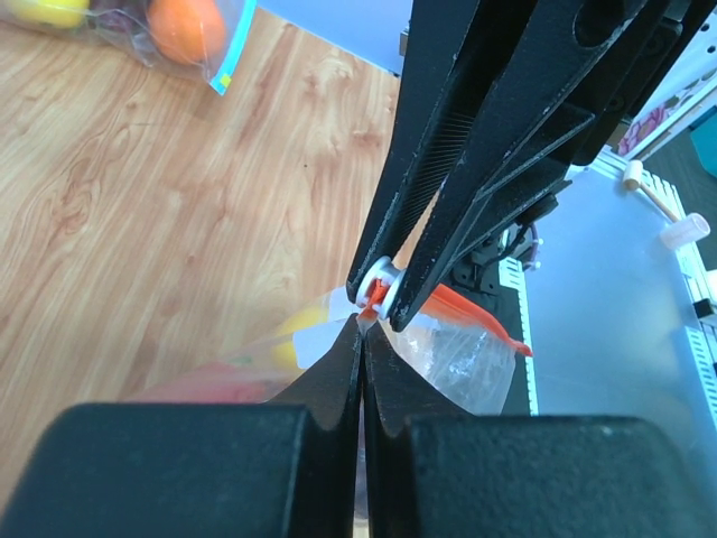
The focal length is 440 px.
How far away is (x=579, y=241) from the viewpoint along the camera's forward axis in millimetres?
678

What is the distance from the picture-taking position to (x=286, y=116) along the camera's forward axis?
20.87 inches

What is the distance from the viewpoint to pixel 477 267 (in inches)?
21.29

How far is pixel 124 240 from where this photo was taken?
379 mm

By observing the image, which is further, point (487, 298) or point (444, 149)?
point (487, 298)

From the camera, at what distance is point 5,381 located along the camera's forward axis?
0.300 m

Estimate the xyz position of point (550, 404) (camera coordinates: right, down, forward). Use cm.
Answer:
(21.4, 15.3, 50.4)

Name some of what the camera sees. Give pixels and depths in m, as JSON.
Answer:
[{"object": "slider", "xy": [379, 295], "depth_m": 0.113}]

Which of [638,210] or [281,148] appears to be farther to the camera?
[638,210]

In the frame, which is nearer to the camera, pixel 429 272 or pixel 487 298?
pixel 429 272

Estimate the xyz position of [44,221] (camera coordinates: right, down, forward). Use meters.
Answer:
(-0.266, -0.042, 0.357)

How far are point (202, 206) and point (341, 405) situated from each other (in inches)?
15.38

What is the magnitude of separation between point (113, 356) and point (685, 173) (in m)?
3.588

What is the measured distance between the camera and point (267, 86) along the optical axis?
53.7 centimetres

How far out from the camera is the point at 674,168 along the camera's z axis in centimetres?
289.3

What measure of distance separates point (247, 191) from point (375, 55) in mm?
375

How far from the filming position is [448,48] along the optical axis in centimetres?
9.2

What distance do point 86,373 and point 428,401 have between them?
33.1cm
